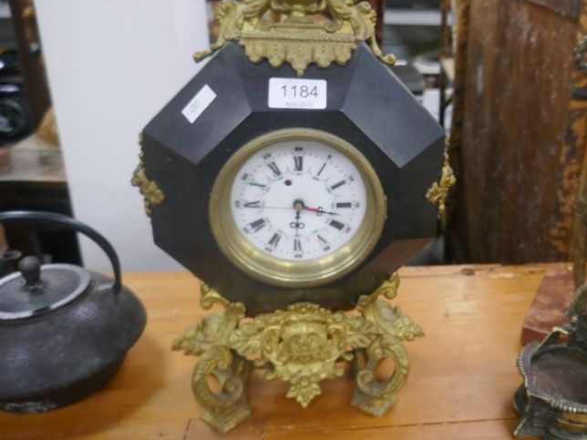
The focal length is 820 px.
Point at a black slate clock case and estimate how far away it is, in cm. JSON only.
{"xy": [249, 118], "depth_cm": 69.8}
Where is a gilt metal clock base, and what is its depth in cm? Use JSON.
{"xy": [296, 353], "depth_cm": 77.9}
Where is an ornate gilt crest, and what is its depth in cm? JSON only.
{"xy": [298, 13], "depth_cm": 73.1}
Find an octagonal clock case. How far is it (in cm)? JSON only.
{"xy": [293, 179], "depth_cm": 73.0}
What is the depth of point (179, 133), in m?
0.71
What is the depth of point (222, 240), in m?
0.73
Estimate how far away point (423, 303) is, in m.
1.00
